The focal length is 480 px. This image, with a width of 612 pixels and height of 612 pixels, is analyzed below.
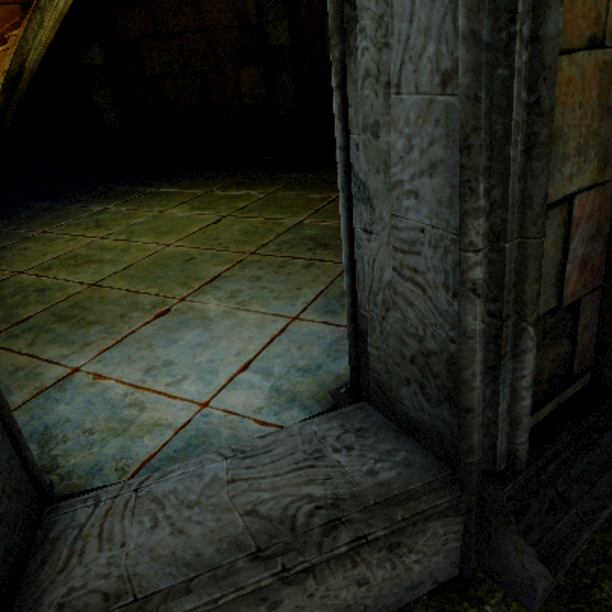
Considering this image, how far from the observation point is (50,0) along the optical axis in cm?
622

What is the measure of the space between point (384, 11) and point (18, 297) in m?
4.36

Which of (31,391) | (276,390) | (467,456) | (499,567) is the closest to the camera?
(467,456)

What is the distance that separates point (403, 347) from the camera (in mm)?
1918

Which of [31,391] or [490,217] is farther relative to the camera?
[31,391]

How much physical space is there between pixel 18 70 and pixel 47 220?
1.95 metres

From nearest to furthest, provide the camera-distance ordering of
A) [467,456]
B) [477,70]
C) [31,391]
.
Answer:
[477,70] < [467,456] < [31,391]

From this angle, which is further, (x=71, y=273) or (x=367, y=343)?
(x=71, y=273)

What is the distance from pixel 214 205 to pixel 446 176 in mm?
5894

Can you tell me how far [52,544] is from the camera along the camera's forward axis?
1.75 m

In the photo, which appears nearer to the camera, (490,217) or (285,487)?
(490,217)

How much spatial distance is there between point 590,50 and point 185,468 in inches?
83.3

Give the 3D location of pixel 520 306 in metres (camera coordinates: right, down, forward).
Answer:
(0.69, 0.01, 1.57)

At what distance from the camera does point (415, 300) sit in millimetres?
1765

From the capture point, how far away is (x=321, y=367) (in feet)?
10.1

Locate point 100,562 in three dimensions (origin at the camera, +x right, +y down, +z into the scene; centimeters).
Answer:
(-72, 90, 167)

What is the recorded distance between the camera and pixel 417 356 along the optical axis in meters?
1.86

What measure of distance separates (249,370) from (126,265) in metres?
2.61

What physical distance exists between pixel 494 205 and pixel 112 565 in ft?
5.67

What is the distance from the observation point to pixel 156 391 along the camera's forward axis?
3015 millimetres

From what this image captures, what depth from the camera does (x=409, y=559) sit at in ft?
6.02

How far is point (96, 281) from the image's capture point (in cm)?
479

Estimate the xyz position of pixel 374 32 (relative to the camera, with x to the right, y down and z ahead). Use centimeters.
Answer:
(22, -85, 154)
